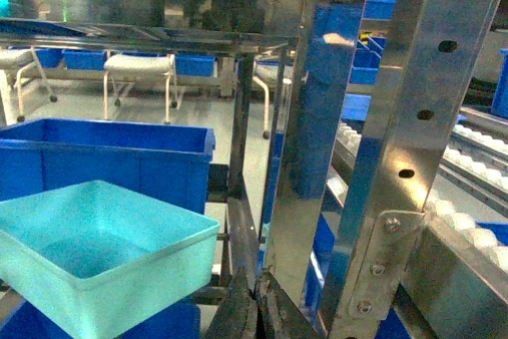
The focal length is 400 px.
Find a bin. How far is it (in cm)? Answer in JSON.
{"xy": [88, 248], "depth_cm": 73.5}
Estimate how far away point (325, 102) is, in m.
0.282
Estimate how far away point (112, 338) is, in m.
0.510
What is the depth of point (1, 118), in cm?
110.8
